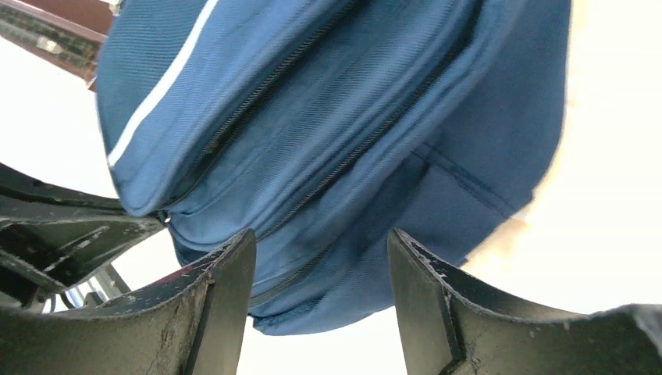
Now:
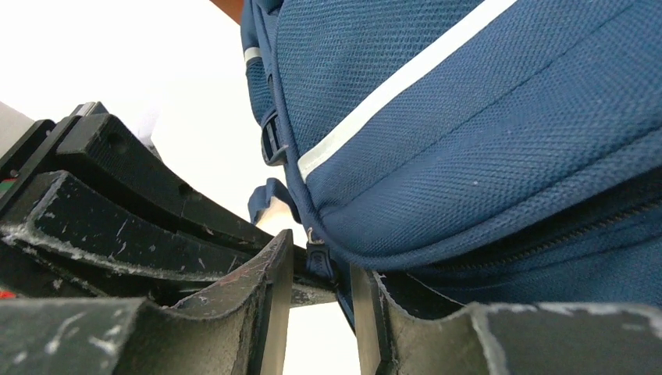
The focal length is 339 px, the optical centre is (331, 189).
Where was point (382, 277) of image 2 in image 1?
on the gripper
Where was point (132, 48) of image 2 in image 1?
[46, 142]
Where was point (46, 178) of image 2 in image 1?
out of view
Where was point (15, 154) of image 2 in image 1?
out of view
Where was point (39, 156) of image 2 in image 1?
out of view
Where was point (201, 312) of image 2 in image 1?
on the gripper
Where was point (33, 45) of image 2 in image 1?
out of view
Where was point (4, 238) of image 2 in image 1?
out of view
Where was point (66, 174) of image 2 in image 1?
out of view
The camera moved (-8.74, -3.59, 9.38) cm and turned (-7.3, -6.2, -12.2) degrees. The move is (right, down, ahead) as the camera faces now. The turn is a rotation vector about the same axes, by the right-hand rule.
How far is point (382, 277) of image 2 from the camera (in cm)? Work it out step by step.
In image 1: it moves with the camera, so can't triangulate
Depth by eye ≈ 9.2 cm
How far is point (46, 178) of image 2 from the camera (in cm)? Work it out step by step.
In image 1: out of view, so can't triangulate
Depth by eye ≈ 10.2 cm
